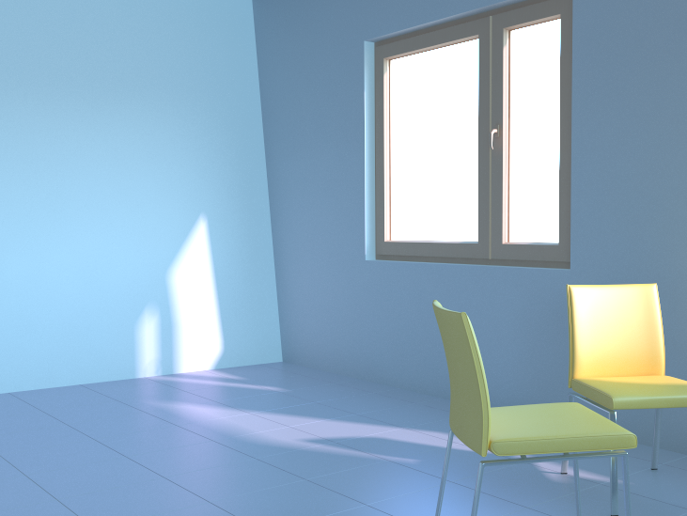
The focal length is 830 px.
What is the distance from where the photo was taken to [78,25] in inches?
199

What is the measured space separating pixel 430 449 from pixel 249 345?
2.33 m

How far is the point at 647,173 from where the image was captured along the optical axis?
3.37m

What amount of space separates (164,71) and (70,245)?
1288 millimetres

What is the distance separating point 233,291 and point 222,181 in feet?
2.38

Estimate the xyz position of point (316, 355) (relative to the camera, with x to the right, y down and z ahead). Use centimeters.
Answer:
(-17, 62, 531)

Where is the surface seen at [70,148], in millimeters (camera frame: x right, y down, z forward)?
(-1598, -636, 4932)

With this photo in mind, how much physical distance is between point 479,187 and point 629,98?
96cm

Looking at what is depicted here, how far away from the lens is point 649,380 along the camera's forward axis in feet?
9.43

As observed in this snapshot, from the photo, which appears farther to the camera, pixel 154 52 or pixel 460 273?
pixel 154 52

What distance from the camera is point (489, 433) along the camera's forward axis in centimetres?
211

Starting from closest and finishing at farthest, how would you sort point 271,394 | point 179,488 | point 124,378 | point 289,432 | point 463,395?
1. point 463,395
2. point 179,488
3. point 289,432
4. point 271,394
5. point 124,378

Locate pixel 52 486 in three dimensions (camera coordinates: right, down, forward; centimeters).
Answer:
(-103, 81, 297)

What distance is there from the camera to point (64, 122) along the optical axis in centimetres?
493

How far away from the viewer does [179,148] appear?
5347mm

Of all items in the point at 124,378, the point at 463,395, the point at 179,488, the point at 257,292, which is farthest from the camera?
the point at 257,292

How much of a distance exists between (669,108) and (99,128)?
328cm

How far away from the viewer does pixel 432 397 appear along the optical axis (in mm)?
4425

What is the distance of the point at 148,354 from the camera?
511 cm

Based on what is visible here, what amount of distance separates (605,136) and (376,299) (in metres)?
1.75

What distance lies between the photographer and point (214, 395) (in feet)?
14.9

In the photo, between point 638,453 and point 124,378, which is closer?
point 638,453

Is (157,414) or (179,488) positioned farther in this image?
(157,414)
